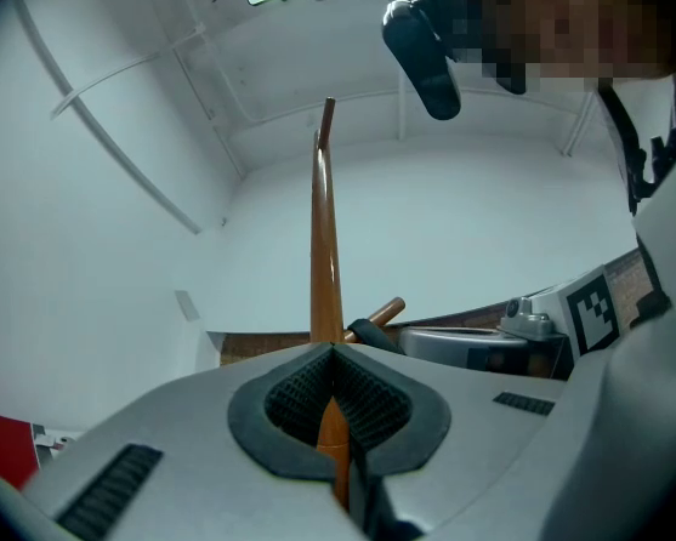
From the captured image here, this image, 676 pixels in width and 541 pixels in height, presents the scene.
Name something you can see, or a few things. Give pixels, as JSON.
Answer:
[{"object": "pole", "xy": [323, 227]}]

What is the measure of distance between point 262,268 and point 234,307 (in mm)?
326

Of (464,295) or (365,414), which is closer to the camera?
(365,414)

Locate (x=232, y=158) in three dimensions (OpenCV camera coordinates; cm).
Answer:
(-108.8, -114.2, 151.3)

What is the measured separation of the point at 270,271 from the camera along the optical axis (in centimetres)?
118.4

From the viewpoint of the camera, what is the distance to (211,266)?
122.1 cm

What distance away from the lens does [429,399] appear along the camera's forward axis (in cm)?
5.4

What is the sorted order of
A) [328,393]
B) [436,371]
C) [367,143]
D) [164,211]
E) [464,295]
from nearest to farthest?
[436,371]
[328,393]
[464,295]
[164,211]
[367,143]

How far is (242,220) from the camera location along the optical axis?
1.460 metres

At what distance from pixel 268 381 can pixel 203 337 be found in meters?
1.303

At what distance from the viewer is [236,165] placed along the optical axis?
5.214 ft

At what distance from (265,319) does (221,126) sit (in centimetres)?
178.7

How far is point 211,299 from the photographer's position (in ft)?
3.829

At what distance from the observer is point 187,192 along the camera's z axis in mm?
1091

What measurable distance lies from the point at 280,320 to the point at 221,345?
0.524 m

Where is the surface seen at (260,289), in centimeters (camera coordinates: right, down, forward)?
(-50.8, 12.9, 114.5)

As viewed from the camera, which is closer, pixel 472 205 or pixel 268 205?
pixel 472 205

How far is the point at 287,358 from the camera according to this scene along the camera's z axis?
3.46 inches
